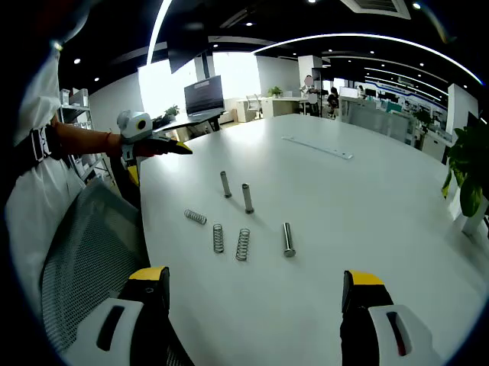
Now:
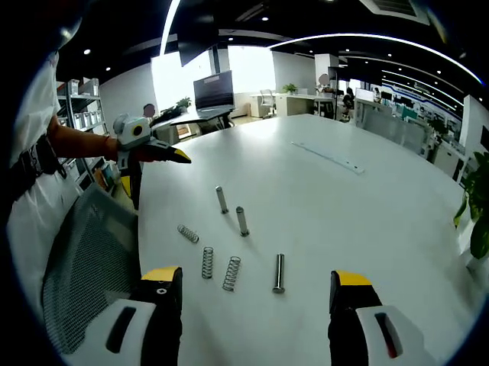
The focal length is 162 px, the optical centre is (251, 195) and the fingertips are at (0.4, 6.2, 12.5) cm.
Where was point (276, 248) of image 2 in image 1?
[281, 221]
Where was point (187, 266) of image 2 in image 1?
[195, 247]
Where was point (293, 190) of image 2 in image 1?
[289, 174]
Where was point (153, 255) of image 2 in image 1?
[160, 241]
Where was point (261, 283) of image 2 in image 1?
[272, 250]
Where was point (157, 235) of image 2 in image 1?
[163, 222]
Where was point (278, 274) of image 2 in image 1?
[287, 239]
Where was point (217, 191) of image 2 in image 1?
[221, 174]
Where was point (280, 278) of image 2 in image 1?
[289, 242]
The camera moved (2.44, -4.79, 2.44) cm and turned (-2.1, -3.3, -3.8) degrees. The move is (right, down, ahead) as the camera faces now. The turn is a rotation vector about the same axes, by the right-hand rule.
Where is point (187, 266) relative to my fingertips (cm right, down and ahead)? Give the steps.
Same point in image 1: (195, 247)
Lens distortion: too large to triangulate
Estimated depth ~ 22.9 cm
Right of the camera ~ -10.3 cm
Down from the camera ~ 11.4 cm
Offset = (right, down, depth) - fingertips = (-10.3, 11.4, 22.9) - (0.4, 6.2, 12.5) = (-10.7, 5.2, 10.4) cm
Between the fingers? no
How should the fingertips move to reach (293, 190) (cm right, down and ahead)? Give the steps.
Same point in image 1: (289, 174)
Lens distortion: small
Corrected for the turn = (289, 174) rotated by (2.1, 3.3, 3.8) degrees = (301, 170)
Parallax in y = 170 - 190 = -20 px
Pixels from centre = 170 - 195 = -25 px
Depth = (focal length * move down - pixels from centre * move ahead) / parallax = (162 * (-4.79) - (-25) * 2.44) / (-20) = (-775.98 - (-61)) / (-20) = -714.98 / (-20) = 35.7 cm
Right of the camera = (x - centre x) * depth / focal length = (293 - 251) * 35.7 / 162 = 9.3 cm
Down from the camera = (y - centre y) * depth / focal length = (190 - 195) * 35.7 / 162 = -1.1 cm
Offset = (right, down, depth) - fingertips = (9.3, -1.1, 35.7) - (0.4, 6.2, 12.5) = (8.9, -7.3, 23.2) cm
Between the fingers? no
